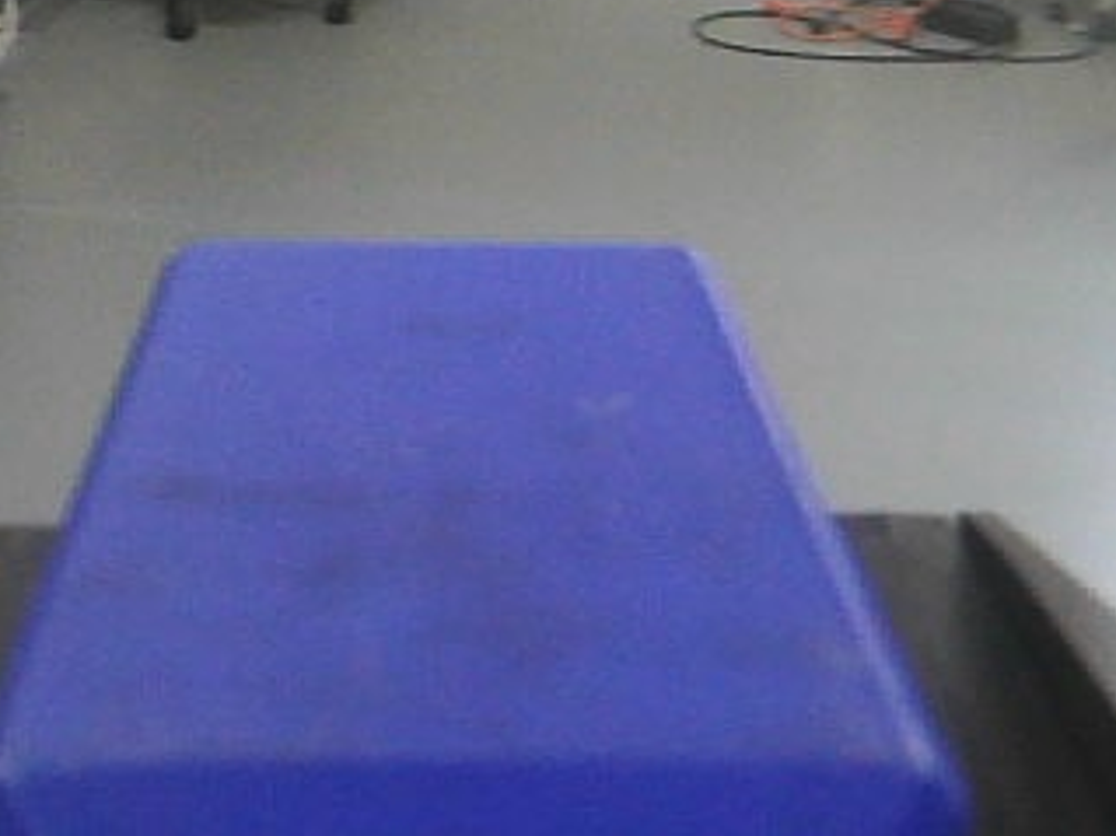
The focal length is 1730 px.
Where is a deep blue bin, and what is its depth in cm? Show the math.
Pixel: (456, 711)
Edge pixels: (15, 654), (897, 654)
Apparent size = 897 - 15 = 882 px
True size ≈ 4.0 cm
Depth = focal length × true size / apparent size = 1730 × 4.0 / 882 = 7.8 cm
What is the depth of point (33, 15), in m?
3.488
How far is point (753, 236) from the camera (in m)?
2.497
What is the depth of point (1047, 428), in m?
2.011
